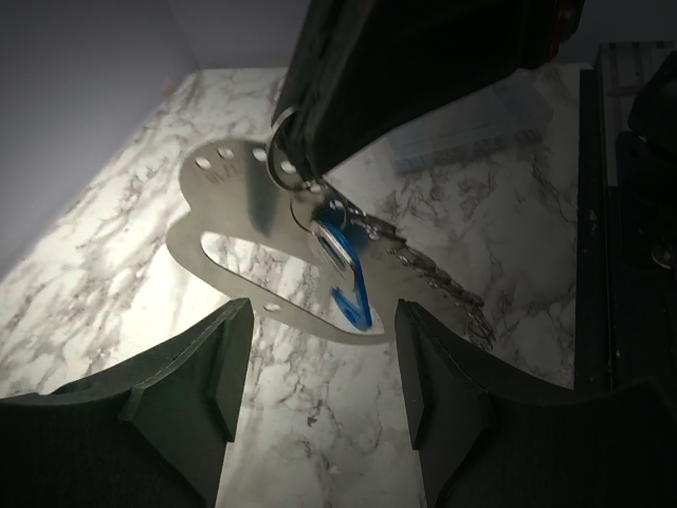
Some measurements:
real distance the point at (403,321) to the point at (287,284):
13.1 inches.
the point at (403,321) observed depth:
5.6 inches.
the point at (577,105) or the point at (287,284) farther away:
The point at (577,105).
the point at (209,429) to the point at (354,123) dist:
3.4 inches.
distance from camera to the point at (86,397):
2.5 inches.
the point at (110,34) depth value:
26.8 inches.
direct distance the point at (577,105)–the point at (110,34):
28.8 inches.
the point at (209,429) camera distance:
4.0 inches.
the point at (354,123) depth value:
4.4 inches.
